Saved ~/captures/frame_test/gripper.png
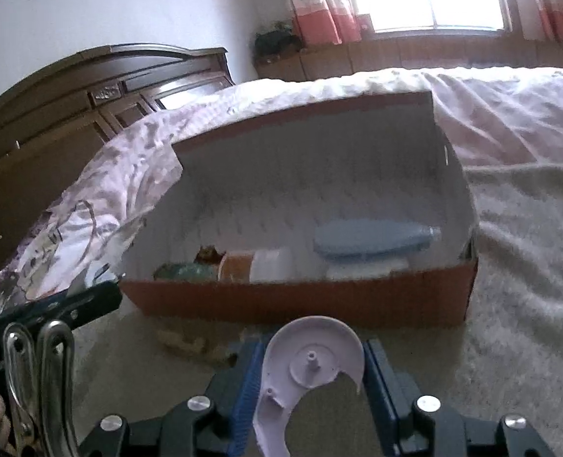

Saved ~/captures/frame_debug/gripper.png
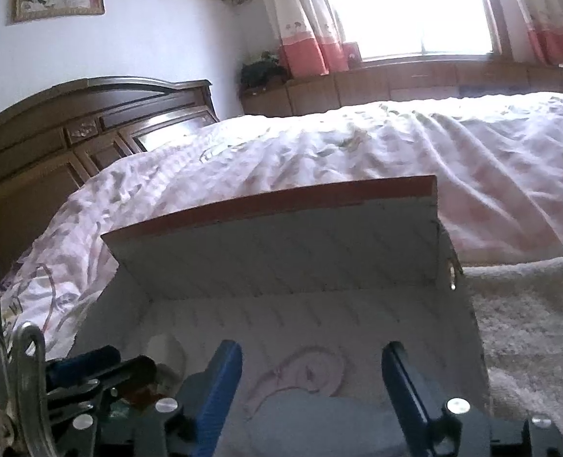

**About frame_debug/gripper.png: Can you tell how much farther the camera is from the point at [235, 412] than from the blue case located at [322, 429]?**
0.05 meters.

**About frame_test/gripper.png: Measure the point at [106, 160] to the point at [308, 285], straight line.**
0.69 meters.

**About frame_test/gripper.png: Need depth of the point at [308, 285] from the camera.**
0.16 meters.

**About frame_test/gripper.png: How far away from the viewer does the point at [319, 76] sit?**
2.19 meters.

